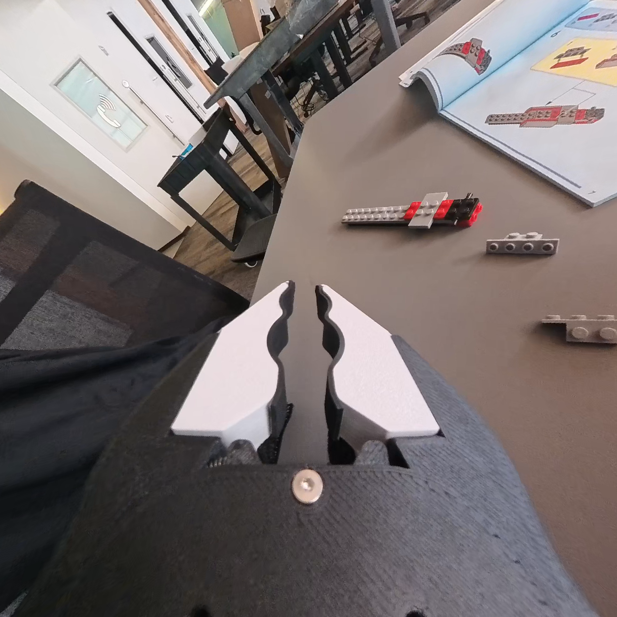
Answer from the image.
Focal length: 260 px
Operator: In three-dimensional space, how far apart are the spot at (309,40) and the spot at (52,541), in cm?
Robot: 260.3
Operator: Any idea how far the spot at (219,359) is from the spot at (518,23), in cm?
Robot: 36.0
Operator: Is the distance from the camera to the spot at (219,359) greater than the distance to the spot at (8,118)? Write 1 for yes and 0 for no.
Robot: 0
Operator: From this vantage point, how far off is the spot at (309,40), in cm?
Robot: 180.3
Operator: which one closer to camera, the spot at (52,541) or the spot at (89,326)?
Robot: spot at (52,541)
